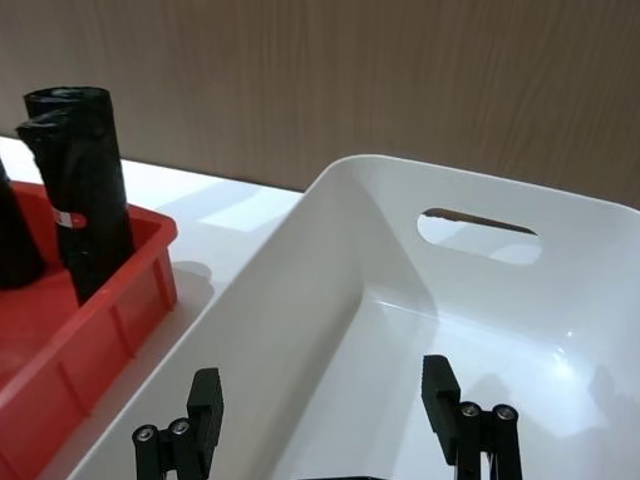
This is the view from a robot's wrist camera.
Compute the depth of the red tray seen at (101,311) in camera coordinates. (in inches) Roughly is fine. 11in
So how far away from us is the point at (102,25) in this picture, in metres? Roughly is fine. 0.45m
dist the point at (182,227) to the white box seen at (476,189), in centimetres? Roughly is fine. 27cm
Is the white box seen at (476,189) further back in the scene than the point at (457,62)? No
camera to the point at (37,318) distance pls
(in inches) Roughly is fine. 14in
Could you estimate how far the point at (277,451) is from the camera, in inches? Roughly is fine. 11in
